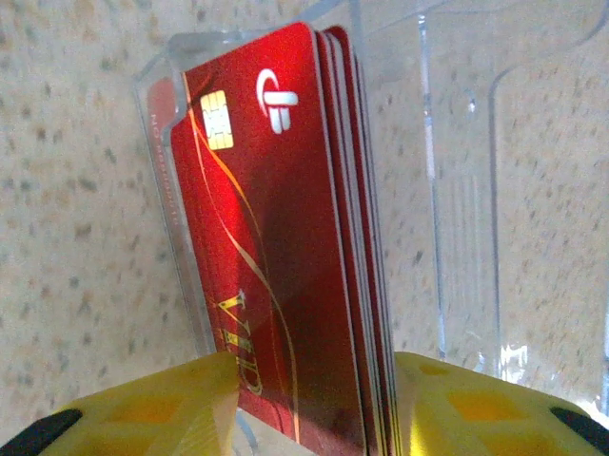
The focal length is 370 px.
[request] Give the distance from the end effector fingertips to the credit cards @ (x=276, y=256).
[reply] 1.4 in.
